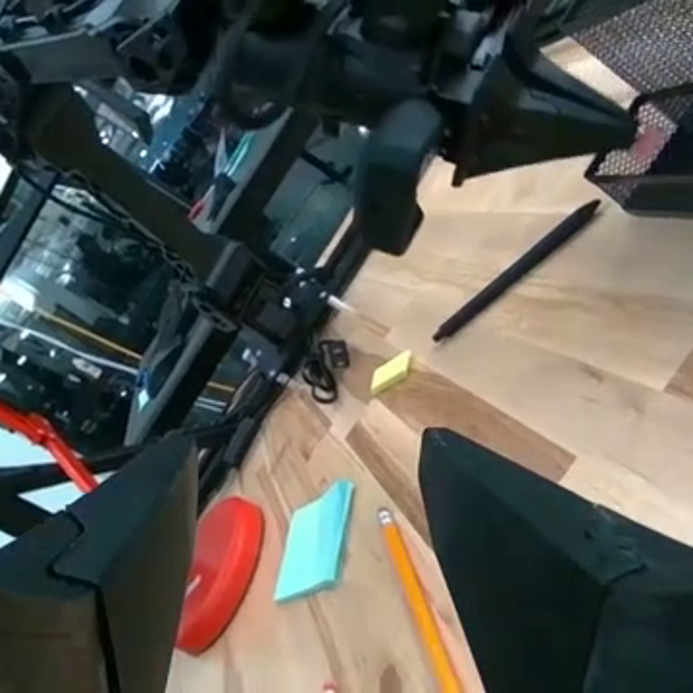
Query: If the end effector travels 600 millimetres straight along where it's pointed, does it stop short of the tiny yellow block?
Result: nope
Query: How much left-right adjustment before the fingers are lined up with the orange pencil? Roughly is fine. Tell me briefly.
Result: For the orange pencil: 76 millimetres to the right.
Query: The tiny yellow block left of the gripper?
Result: nope
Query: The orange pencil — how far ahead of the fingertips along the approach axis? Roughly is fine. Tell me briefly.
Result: 162 millimetres along the approach axis.
